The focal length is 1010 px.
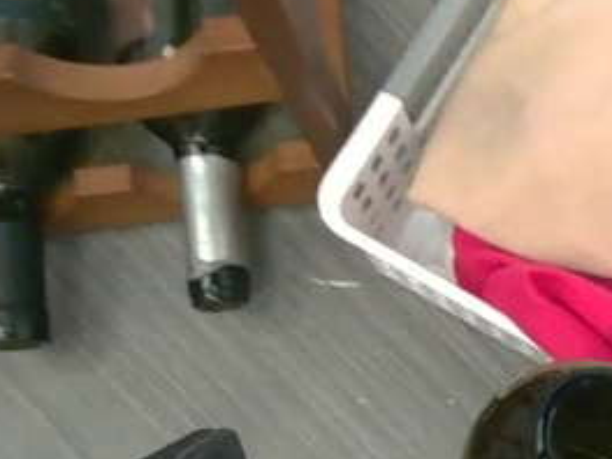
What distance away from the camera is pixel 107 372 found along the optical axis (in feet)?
1.715

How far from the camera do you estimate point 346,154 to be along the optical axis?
1.440ft

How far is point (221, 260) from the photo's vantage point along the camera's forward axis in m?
0.480

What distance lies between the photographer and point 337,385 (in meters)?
0.494

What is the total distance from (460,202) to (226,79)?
4.29 inches

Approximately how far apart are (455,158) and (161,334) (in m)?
0.178

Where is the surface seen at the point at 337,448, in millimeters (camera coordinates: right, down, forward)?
(16, 105, 484)

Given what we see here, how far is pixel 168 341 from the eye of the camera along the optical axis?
52.1 cm

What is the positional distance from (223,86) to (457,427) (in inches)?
7.50

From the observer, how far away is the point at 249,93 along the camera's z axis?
414mm

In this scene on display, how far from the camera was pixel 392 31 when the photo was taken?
548mm

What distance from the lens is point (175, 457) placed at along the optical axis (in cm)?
13.4

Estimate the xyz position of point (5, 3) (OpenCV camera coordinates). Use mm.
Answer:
(-131, -101, 511)

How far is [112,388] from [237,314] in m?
0.070

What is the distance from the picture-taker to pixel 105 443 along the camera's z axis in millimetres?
511

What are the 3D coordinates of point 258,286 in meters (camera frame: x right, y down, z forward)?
(-0.021, 0.029, 0.519)
